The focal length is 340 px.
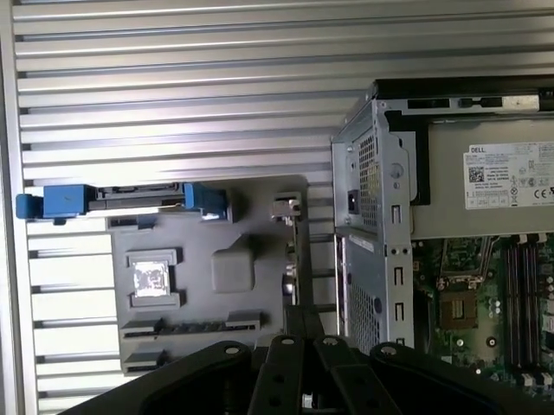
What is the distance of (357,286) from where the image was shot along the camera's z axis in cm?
28.0

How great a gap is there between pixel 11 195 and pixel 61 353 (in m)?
0.18

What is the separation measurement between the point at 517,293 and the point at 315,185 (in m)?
0.25

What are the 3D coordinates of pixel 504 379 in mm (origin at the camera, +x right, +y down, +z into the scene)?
(248, 184, 371)

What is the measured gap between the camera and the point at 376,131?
0.21m

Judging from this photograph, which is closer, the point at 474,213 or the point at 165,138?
the point at 474,213

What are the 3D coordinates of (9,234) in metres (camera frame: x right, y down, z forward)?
(-0.300, 0.027, 0.380)

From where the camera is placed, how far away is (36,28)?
1.230 ft

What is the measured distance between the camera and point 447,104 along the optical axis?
213 millimetres

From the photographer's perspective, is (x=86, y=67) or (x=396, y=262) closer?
(x=396, y=262)

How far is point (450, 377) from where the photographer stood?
92 mm

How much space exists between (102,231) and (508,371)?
1.546ft

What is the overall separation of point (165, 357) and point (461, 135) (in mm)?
351

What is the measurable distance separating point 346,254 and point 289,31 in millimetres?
252

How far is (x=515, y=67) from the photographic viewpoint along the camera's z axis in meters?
0.38

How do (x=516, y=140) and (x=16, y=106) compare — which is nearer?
(x=516, y=140)

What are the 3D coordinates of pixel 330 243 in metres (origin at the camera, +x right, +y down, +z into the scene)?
(0.059, 0.036, 0.381)

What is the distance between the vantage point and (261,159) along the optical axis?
37.9 centimetres

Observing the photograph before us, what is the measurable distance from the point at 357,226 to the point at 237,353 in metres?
0.24

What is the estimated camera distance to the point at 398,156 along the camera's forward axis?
0.21 metres

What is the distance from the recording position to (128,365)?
0.35 meters
